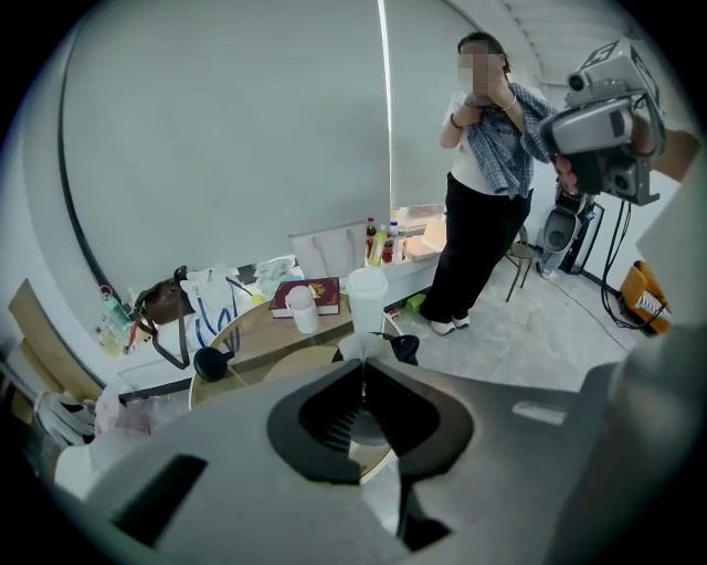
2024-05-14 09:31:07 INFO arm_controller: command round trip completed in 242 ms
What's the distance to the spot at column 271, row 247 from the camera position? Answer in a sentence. The depth is 755 mm.
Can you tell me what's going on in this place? Someone in dark trousers stands near a large pale blind, with a hand up near the face. In front of the camera is a small round table with a few things on it, and bags, bottles and other clutter line the ledge behind. A gripper fills the foreground, and a hand at the right holds another grey device.
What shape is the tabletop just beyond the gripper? Round
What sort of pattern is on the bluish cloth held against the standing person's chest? A checked pattern
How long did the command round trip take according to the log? The command round trip took 242 ms.
